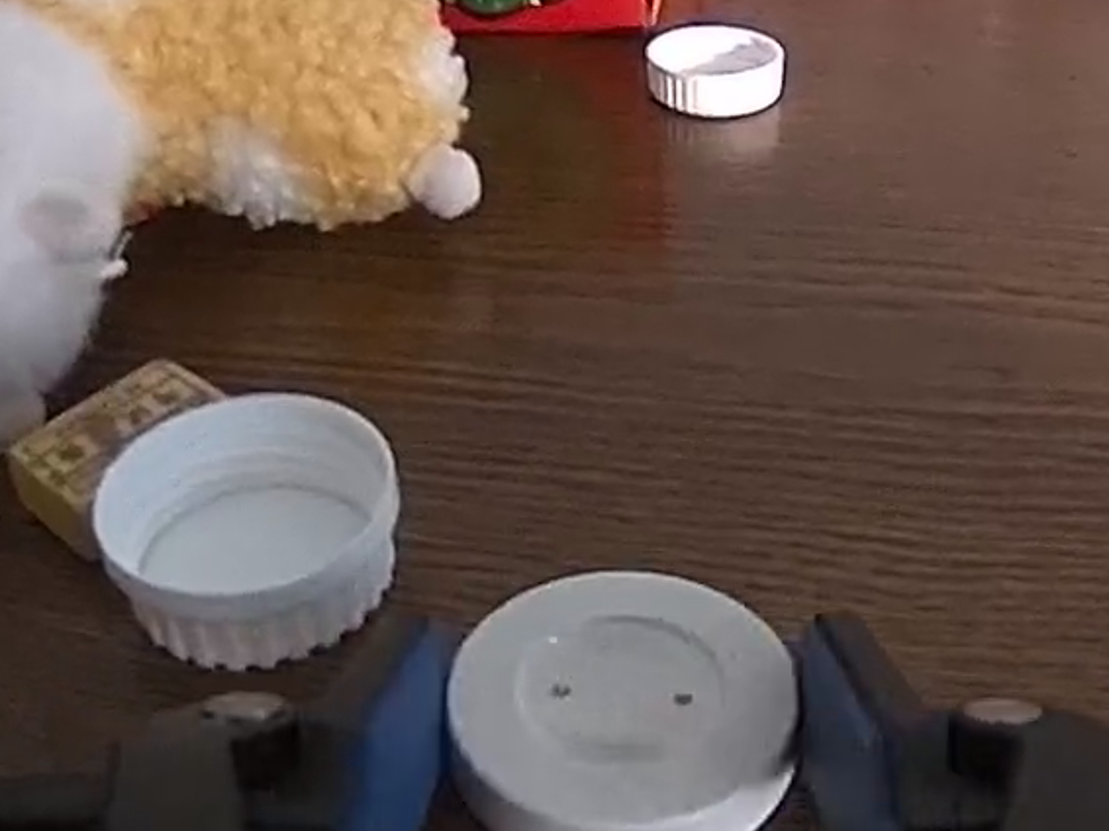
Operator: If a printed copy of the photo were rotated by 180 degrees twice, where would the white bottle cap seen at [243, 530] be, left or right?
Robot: Left.
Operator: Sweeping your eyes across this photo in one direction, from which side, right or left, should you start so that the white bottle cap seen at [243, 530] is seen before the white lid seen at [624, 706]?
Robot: Left.
